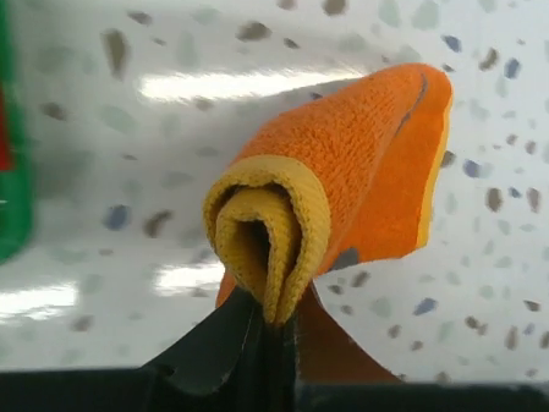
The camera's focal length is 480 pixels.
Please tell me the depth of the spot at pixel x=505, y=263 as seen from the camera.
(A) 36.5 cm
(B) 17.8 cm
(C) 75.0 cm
(A) 36.5 cm
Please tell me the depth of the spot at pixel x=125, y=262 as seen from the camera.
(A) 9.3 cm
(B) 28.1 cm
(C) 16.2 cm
(B) 28.1 cm
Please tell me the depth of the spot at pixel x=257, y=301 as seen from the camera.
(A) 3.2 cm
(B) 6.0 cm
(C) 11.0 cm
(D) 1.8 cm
(C) 11.0 cm
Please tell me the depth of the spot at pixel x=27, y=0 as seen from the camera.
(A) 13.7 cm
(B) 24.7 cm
(B) 24.7 cm
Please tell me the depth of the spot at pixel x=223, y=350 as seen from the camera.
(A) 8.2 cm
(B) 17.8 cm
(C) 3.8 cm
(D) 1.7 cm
(A) 8.2 cm
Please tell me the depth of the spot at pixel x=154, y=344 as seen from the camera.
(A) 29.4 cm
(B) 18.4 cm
(A) 29.4 cm
